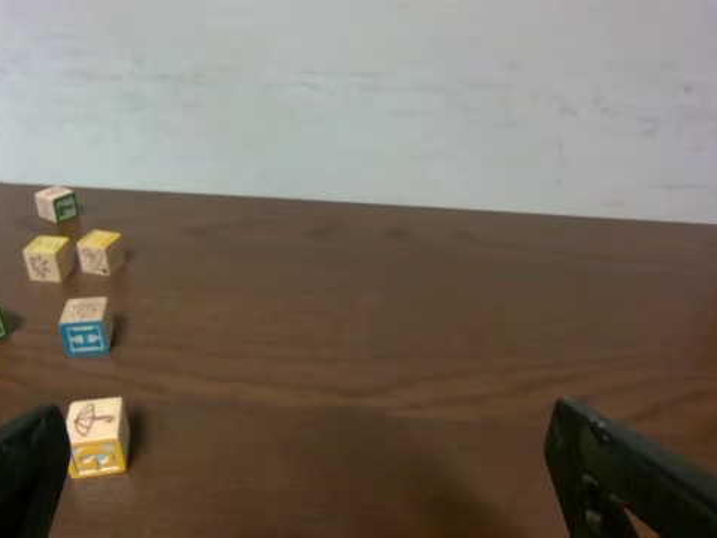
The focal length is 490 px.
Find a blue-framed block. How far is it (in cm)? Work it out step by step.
Pixel: (87, 342)
Endpoints: (63, 338), (109, 338)
Apparent size = 109 - 63 = 46 px
Real size ~ 3.2 cm
Depth = focal length * real size / apparent size = 490 * 3.2 / 46 = 34.1 cm
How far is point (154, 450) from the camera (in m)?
0.286
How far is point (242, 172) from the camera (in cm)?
60.7
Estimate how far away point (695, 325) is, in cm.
42.2
